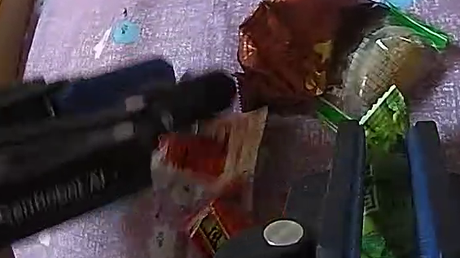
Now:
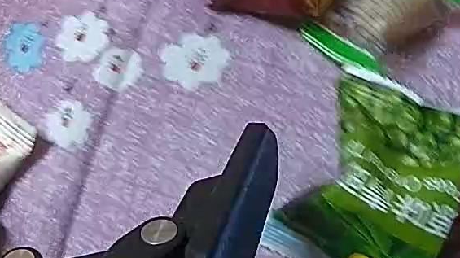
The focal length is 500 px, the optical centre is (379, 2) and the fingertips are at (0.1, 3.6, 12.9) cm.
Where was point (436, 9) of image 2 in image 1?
[421, 52]
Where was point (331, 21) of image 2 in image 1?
[333, 96]
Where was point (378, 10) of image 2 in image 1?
[356, 79]
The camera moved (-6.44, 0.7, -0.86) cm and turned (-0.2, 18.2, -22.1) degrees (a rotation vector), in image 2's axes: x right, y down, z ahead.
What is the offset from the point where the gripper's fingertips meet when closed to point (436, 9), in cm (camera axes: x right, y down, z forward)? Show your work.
In image 1: (421, 52)
Lens distortion: small
Corrected for the turn = (421, 52) rotated by (0.2, -18.2, 22.1) degrees = (241, 33)
Shift in x = 241 - 436 = -195 px
Pixels from centre = 241 - 379 = -138 px
Depth = (focal length × move right - pixels from centre × move ahead) / shift = (500 × (-6.44) - (-138) × (-0.86)) / (-195) = (-3220 - 118.68) / (-195) = -3338.68 / (-195) = 17.1 cm
Right of the camera = (x - centre x) × depth / focal length = (436 - 379) × 17.1 / 500 = 1.9 cm
Down from the camera = (y - centre y) × depth / focal length = (9 - 2) × 17.1 / 500 = 0.2 cm
Offset = (right, down, depth) - fingertips = (1.9, 0.2, 17.1) - (0.1, 3.6, 12.9) = (1.8, -3.4, 4.2) cm
Would closing now pinch that exact spot? no
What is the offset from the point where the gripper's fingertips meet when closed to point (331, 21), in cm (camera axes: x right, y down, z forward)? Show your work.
In image 1: (333, 96)
Lens distortion: small
Corrected for the turn = (333, 96) rotated by (0.2, -18.2, 22.1) degrees = (130, 44)
Shift in x = 130 - 331 = -201 px
Pixels from centre = 130 - 379 = -249 px
Depth = (focal length × move right - pixels from centre × move ahead) / shift = (500 × (-6.44) - (-249) × (-0.86)) / (-201) = (-3220 - 214.14) / (-201) = -3434.14 / (-201) = 17.1 cm
Right of the camera = (x - centre x) × depth / focal length = (331 - 379) × 17.1 / 500 = -1.6 cm
Down from the camera = (y - centre y) × depth / focal length = (21 - 2) × 17.1 / 500 = 0.6 cm
Offset = (right, down, depth) - fingertips = (-1.6, 0.6, 17.1) - (0.1, 3.6, 12.9) = (-1.7, -3.0, 4.2) cm
Would closing now pinch that exact spot? no
